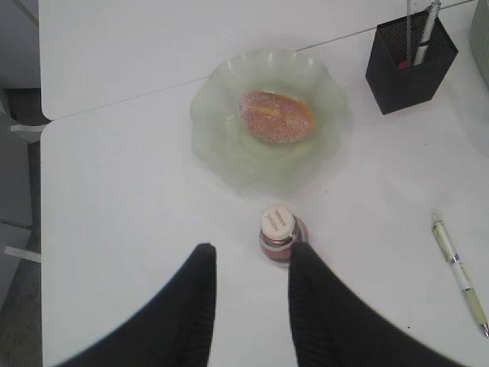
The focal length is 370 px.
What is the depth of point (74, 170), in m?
0.601
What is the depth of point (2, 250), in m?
1.202
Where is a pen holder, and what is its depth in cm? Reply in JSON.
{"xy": [398, 89], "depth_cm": 48.4}
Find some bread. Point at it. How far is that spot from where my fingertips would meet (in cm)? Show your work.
Where the fingertips would meet: pixel (251, 270), depth ~ 12.0 cm
Bread: pixel (273, 118), depth ~ 50.5 cm
Ahead = object depth - fingertip depth = 50.5 - 12.0 = 38.5 cm
Right of the fingertips ~ 3.7 cm
Down from the fingertips ~ -10.3 cm
Straight-line distance = sqrt(ahead**2 + right**2 + down**2) = sqrt(38.5**2 + 3.7**2 + (-10.3)**2) = 40.0 cm
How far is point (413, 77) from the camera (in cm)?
46.3
